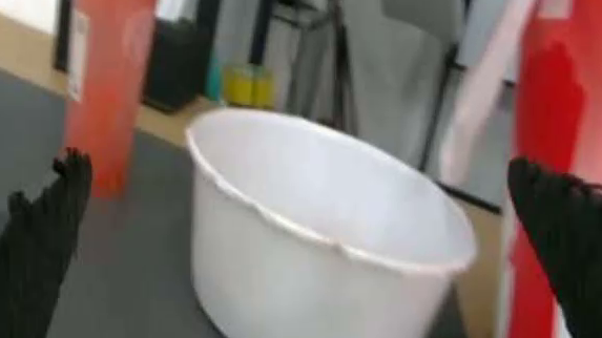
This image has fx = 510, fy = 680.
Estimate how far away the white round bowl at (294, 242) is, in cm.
34.1
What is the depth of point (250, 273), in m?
0.334
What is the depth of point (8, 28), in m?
0.876
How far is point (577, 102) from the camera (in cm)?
27.9
